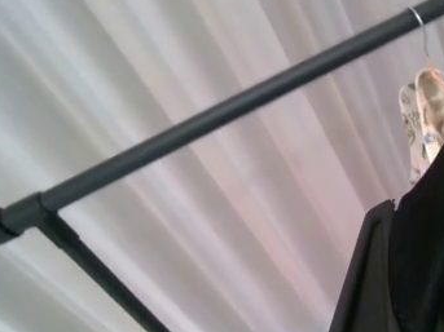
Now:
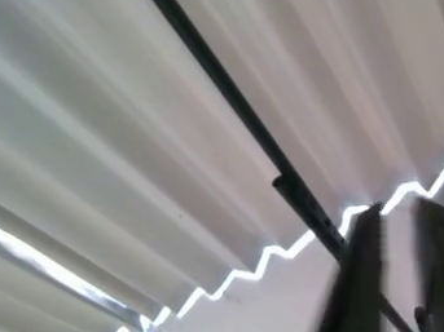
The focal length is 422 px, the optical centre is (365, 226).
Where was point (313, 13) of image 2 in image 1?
[241, 198]
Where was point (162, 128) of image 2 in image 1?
[87, 302]
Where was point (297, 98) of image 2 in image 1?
[225, 267]
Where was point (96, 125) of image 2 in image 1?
[14, 306]
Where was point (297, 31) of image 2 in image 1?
[225, 213]
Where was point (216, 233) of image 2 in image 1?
out of view
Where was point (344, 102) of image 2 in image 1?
[271, 267]
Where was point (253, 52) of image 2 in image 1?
[183, 231]
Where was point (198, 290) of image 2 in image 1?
out of view
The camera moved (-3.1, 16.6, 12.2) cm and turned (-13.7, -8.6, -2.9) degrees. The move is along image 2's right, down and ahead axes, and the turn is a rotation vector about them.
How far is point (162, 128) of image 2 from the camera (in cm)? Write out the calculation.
Same point in image 1: (87, 302)
Lens distortion: too large to triangulate
Depth by eye: about 120.6 cm
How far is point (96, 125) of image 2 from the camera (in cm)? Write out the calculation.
Same point in image 1: (14, 306)
Lens distortion: too large to triangulate
Depth by eye: about 115.8 cm
